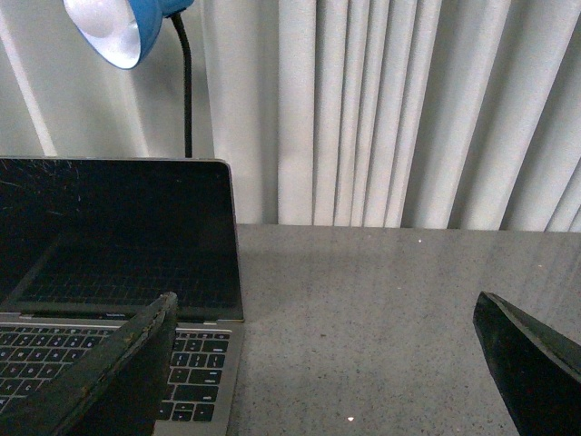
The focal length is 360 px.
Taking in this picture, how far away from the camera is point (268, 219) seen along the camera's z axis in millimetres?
659

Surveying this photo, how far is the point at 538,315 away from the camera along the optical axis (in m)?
0.44

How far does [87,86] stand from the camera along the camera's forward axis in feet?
1.77

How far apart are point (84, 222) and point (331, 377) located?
0.941ft

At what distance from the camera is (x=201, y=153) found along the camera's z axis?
1.906 ft

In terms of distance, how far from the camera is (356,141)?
53.5 centimetres

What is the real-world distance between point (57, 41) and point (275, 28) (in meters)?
0.30

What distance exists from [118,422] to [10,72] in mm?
633

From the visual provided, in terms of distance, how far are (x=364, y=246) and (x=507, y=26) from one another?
1.176 feet

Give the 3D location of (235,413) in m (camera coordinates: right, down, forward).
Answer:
(-0.051, 0.176, 0.330)

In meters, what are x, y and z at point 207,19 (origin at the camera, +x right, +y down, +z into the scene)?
(-0.107, -0.259, 0.458)

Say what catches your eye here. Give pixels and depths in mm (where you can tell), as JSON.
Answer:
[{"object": "laptop", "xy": [117, 263]}, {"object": "blue desk lamp", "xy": [123, 27], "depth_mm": 353}]

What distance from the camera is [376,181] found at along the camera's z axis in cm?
57.1

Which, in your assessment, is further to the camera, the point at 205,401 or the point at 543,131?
the point at 543,131

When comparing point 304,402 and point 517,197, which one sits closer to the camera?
point 304,402

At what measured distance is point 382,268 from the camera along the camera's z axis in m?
0.52

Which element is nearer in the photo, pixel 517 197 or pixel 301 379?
pixel 301 379

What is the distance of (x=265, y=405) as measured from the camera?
33.8 cm
